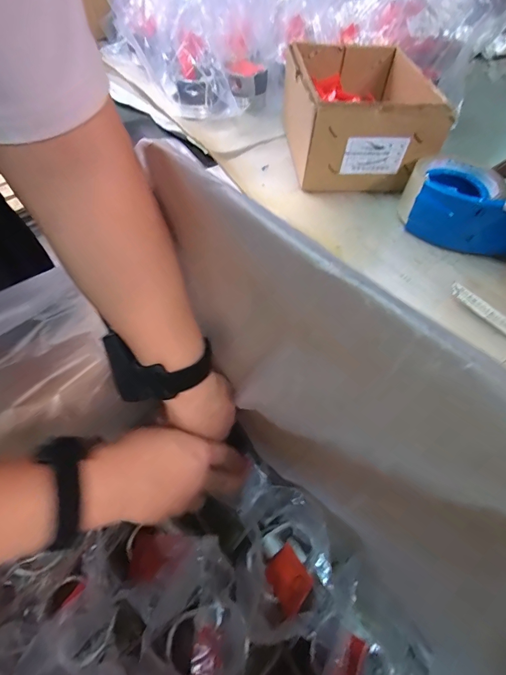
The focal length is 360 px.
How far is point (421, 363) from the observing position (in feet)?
0.477

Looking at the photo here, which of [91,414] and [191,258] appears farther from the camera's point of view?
[91,414]

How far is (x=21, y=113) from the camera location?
18.7 cm

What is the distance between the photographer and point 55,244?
256mm

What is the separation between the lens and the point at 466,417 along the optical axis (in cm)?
14.4

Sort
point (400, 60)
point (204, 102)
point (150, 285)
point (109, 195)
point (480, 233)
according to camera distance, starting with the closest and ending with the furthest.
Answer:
point (109, 195) < point (150, 285) < point (480, 233) < point (400, 60) < point (204, 102)

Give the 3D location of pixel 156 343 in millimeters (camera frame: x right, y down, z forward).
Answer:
(-75, 4, 280)

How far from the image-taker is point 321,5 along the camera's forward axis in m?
0.545

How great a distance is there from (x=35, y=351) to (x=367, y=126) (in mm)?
396

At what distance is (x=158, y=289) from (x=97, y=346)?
134mm

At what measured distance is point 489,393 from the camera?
132mm

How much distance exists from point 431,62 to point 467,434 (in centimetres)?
67.8

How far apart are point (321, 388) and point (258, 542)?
0.264 m

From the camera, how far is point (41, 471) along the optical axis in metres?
0.227

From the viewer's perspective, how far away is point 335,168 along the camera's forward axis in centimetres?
40.8

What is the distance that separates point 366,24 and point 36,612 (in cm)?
85.9

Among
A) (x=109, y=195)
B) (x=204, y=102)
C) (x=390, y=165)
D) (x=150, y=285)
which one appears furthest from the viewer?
(x=204, y=102)

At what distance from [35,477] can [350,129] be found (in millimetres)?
409

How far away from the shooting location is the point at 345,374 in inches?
7.03

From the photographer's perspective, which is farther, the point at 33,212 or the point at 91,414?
the point at 91,414

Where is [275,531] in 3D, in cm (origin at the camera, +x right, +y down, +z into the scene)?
(2.5, 21.2, 39.6)

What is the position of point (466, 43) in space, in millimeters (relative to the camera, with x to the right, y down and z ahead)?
(333, -458, 562)

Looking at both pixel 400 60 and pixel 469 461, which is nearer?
pixel 469 461
